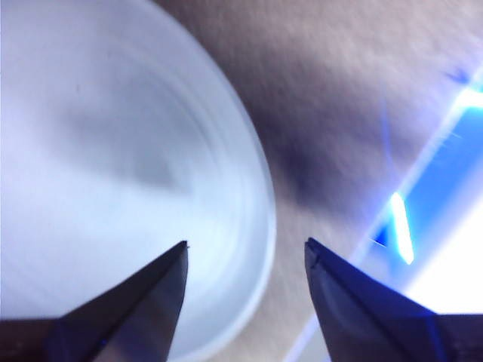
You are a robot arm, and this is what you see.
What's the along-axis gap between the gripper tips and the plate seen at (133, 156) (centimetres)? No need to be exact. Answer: Roughly 6 cm ahead of the tips.
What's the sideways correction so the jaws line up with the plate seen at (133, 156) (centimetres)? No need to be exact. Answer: 6 cm to the left, approximately.
